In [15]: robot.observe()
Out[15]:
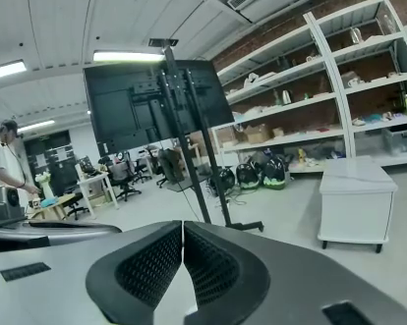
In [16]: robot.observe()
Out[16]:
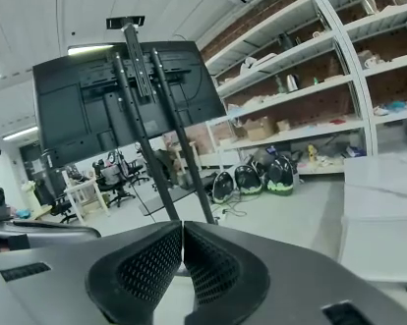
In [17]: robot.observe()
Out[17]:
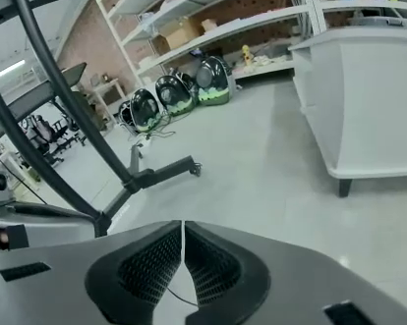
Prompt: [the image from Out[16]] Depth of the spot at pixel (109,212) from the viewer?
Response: 8.7 feet.

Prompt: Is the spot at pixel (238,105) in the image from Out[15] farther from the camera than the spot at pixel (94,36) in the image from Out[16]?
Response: Yes.

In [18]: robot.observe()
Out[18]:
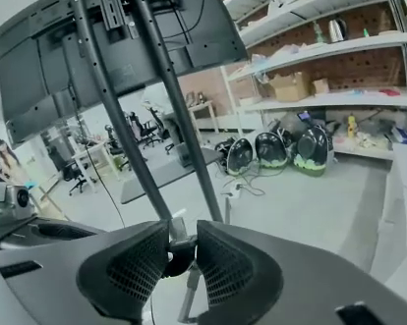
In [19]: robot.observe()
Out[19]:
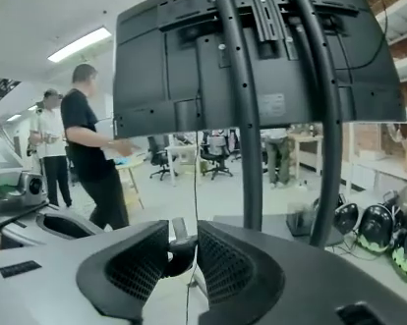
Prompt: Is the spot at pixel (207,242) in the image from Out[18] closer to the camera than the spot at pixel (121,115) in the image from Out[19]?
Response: Yes.

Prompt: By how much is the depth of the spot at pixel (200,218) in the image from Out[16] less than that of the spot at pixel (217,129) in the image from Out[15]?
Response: 5.9 feet.

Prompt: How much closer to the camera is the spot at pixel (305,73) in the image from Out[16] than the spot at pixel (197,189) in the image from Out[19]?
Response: 3.4 feet.

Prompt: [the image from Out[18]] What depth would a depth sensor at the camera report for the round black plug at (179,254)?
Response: 0.3 feet.

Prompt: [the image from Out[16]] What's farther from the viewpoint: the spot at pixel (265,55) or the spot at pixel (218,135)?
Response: The spot at pixel (218,135).

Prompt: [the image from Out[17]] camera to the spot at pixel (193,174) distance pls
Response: 2.2 feet.

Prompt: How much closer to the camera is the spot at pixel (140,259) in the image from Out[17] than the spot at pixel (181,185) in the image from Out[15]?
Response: 3.6 feet.

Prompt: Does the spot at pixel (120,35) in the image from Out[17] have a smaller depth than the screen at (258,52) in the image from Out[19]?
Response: No.

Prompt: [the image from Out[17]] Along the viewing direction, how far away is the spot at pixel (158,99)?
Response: 4.4 feet.

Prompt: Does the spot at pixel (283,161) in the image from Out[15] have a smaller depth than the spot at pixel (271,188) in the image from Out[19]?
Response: Yes.

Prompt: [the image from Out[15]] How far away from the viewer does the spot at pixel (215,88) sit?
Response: 4.5 feet.

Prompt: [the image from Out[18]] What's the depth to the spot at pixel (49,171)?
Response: 11.7 feet.

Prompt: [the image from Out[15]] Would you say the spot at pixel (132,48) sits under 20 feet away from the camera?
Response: Yes.

